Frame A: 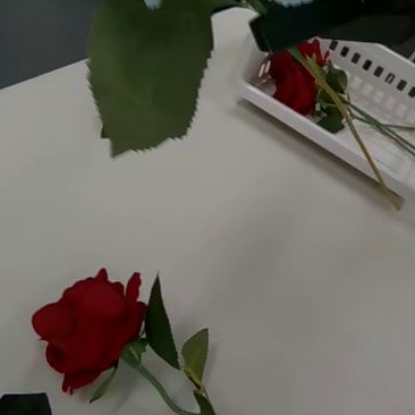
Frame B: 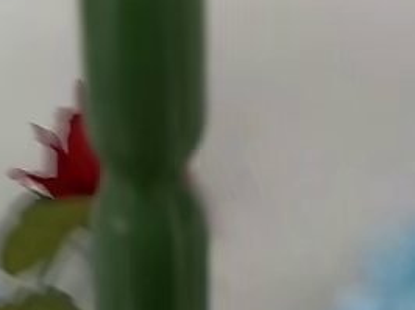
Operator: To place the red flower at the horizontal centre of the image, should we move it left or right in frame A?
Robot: Right
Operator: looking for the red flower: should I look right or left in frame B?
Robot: Left
